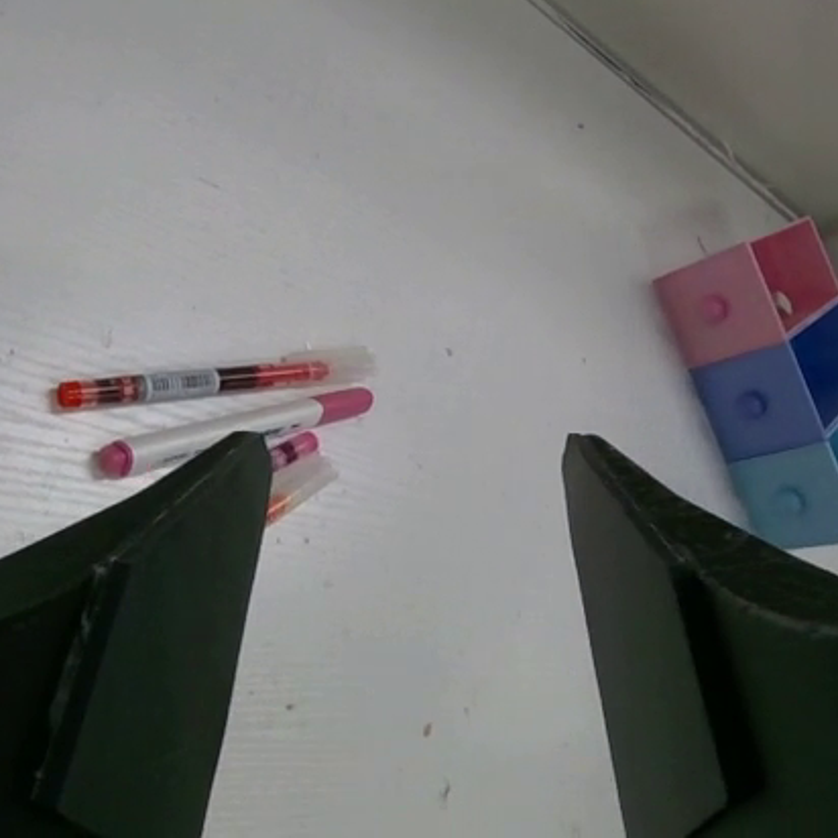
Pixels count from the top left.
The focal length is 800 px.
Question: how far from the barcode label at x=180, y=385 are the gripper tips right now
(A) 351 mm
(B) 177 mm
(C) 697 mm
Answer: B

